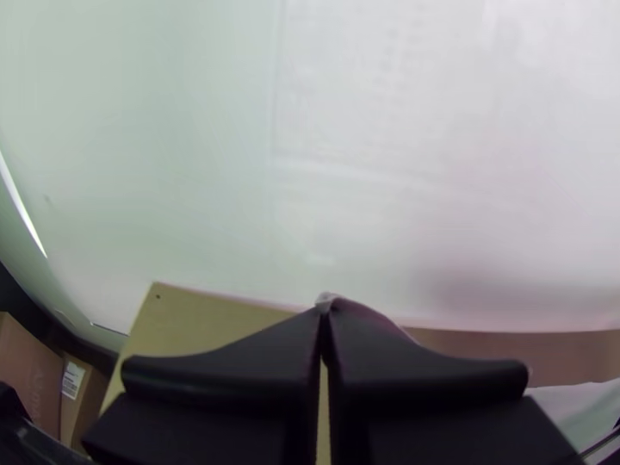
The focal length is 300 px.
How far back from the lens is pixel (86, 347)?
0.988 m
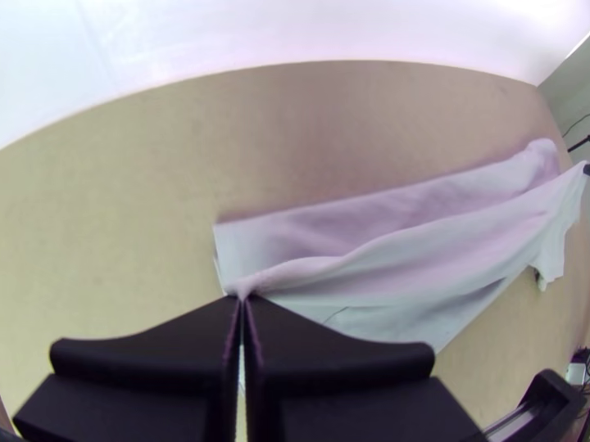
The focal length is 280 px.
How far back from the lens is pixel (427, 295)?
0.249 m
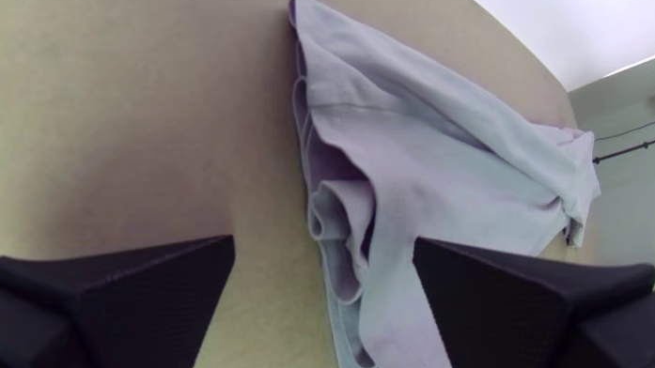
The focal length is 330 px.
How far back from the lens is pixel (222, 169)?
0.123 m
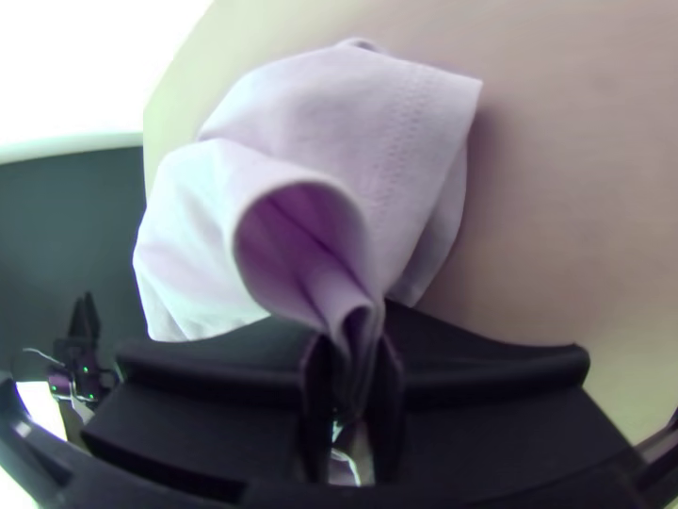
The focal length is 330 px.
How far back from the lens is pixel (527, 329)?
0.079 m
